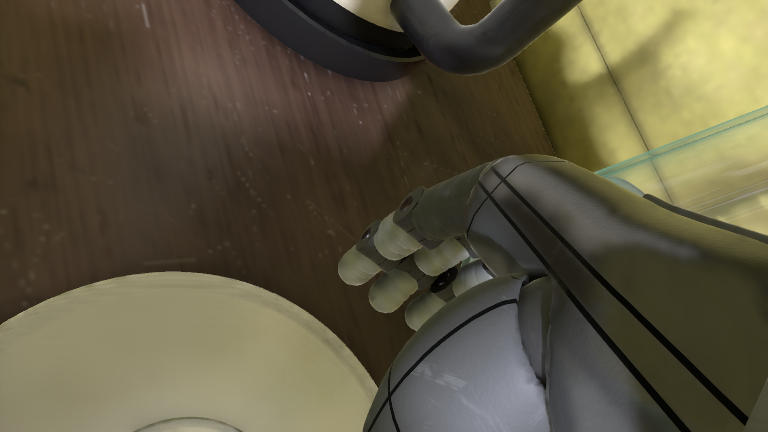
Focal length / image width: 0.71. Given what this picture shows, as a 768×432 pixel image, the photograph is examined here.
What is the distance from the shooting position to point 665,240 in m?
0.07

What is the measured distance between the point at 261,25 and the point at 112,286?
0.567 feet

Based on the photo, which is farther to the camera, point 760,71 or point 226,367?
point 760,71

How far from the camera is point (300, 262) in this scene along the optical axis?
0.24 m

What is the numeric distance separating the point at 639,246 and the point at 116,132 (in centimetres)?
19.4

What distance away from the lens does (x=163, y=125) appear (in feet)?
0.72

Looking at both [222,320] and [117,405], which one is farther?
[222,320]

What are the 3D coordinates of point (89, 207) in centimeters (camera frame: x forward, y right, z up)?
(18.8, -10.1, 0.3)

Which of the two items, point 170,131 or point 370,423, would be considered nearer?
point 370,423

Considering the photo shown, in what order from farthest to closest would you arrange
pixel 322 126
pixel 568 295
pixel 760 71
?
pixel 760 71, pixel 322 126, pixel 568 295

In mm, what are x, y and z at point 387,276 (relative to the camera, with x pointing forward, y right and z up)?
(179, 1, -20)

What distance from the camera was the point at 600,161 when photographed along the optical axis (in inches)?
16.53

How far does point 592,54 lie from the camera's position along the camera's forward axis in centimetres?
42.3

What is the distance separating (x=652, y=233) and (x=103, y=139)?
19.3 cm

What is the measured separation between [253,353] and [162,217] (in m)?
0.07

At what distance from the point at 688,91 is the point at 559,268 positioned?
36.3cm

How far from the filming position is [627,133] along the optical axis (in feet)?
1.33

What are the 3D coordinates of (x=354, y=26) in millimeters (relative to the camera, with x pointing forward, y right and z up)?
(288, -15, 100)

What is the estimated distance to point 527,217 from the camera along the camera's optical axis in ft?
0.30

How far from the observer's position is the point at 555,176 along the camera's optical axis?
9.7 cm

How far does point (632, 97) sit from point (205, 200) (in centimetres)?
32.2

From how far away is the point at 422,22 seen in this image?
0.26 meters

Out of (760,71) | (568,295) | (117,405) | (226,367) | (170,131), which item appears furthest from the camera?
(760,71)
